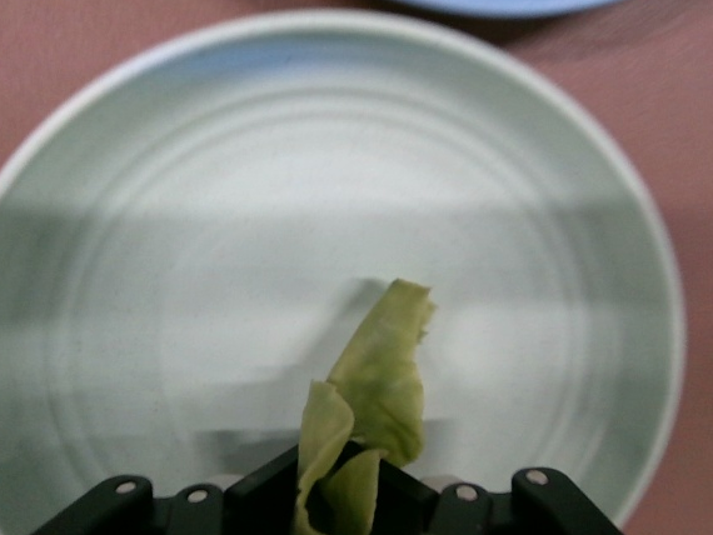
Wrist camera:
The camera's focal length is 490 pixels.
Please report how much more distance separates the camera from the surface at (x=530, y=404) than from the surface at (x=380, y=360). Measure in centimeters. That's about 2.4 cm.
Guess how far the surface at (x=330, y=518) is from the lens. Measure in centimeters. I'd say 11.7 cm.
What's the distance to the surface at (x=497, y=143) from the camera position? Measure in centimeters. Close to 13.2 cm.
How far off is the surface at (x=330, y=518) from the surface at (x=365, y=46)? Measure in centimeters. Just about 11.4 cm.
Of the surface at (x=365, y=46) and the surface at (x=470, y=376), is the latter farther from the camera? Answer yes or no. yes
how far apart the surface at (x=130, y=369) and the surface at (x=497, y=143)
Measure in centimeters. ~12.6 cm
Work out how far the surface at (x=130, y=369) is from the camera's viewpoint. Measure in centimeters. 14.6 cm, roughly.
